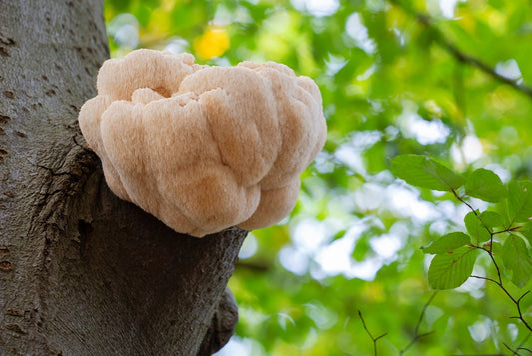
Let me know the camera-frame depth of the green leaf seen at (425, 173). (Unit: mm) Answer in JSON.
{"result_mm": 710}

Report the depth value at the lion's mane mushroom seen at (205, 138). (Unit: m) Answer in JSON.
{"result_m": 0.629}

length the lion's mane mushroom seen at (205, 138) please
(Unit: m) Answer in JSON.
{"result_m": 0.214}

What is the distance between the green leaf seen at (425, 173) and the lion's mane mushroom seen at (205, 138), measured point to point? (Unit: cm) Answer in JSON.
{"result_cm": 22.7}

